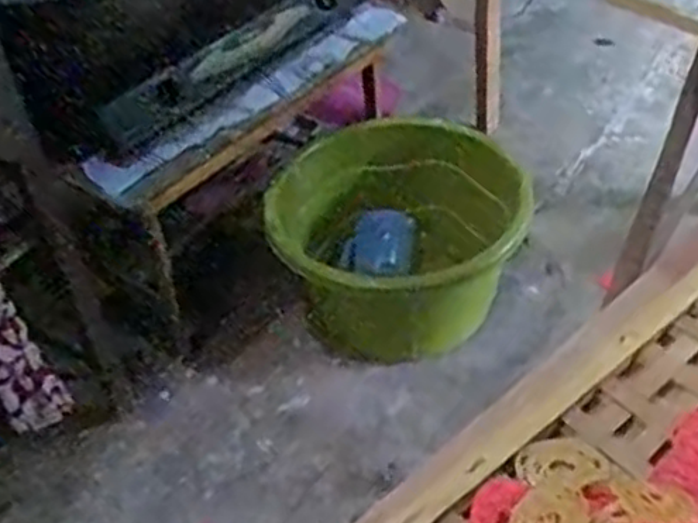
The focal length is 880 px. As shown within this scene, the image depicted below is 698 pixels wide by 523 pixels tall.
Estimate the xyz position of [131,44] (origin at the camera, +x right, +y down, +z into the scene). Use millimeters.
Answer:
(-348, -351, 1446)

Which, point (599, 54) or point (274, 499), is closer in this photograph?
point (274, 499)

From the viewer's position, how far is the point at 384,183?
1854mm

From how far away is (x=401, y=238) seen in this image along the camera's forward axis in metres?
1.884

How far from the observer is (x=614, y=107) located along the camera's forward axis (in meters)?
2.302

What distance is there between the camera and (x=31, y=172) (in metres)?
1.403

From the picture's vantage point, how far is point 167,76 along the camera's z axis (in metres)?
1.557

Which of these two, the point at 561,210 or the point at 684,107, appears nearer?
the point at 684,107

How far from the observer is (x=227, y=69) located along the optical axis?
164.9 cm

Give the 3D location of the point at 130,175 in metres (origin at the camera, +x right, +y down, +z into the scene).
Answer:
(-0.382, -0.154, 1.599)

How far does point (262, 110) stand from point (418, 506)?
1176mm

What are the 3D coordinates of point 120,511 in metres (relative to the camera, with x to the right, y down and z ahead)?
(-0.390, 0.429, 1.625)

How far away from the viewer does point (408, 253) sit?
1888mm

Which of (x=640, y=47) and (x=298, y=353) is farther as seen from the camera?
(x=640, y=47)

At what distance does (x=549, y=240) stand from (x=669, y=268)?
1303 millimetres

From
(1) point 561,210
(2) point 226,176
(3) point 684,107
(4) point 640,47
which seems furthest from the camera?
(4) point 640,47

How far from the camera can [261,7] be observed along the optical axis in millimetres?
1652

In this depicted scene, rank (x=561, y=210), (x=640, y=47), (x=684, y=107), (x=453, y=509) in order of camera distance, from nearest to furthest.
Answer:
(x=453, y=509), (x=684, y=107), (x=561, y=210), (x=640, y=47)

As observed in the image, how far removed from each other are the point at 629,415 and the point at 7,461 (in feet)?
3.983

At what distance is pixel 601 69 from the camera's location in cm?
246.3

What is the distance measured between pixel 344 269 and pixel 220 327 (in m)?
0.280

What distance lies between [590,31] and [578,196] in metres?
0.586

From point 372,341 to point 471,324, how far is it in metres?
0.203
